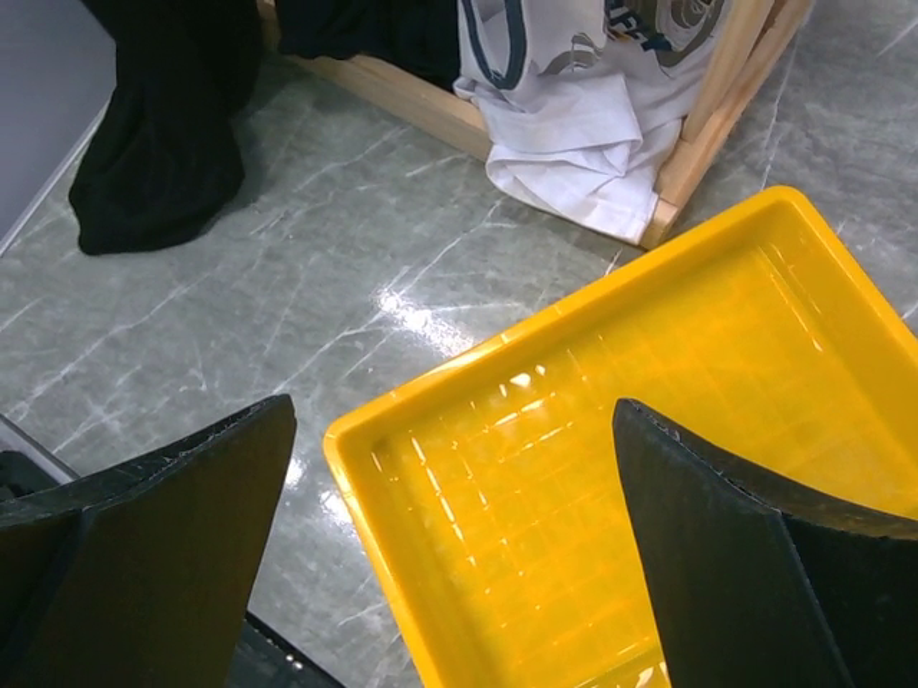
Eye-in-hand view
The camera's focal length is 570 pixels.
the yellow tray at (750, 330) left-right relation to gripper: right
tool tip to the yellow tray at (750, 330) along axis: 19.6 centimeters
